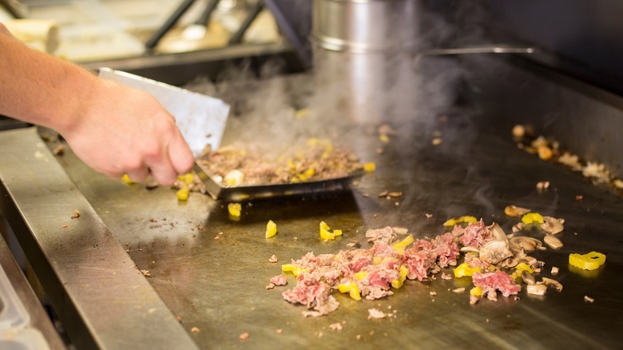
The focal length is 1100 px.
### Could you estimate how far the metal spatula near (181, 106) is from the camera, in centimeters? Reply in plain English.
The depth is 112.0 centimetres.

### Depth estimate for pixel (533, 271), please. Measure in centimeters. Reply in plain English.
That's 92.4 centimetres.

### Work out how far pixel (617, 163) is from the camera's viewpoint. Measure in centimeters. Reply in plain English.
Its depth is about 111.1 centimetres.

### is the camera less than 100 centimetres away from pixel (468, 38)
Nope

### the depth at pixel (145, 161), in centimeters? Reply in plain English.
About 89.6 centimetres.

### How far from pixel (145, 161) is the metal spatula near (181, 106), in centimeters? Reply in plain English.
It's about 23.1 centimetres.

